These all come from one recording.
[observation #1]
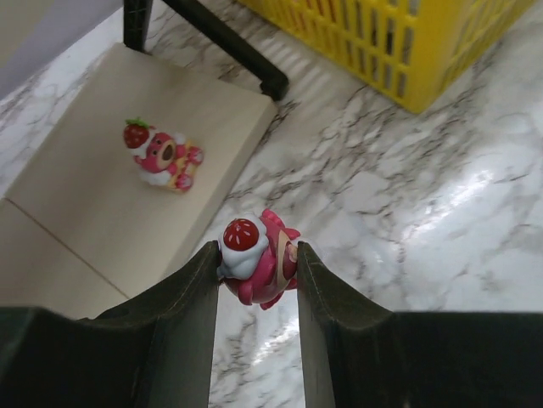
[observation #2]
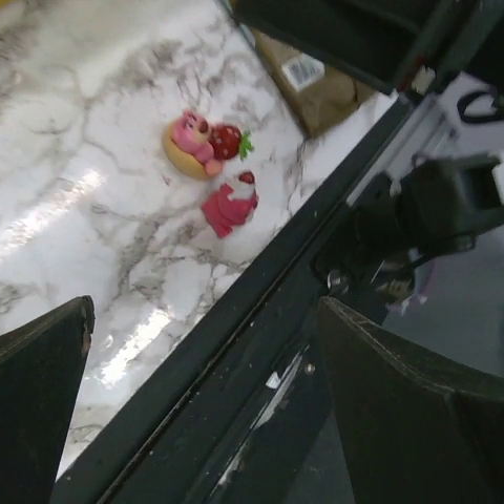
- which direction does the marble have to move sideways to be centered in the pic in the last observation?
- Right
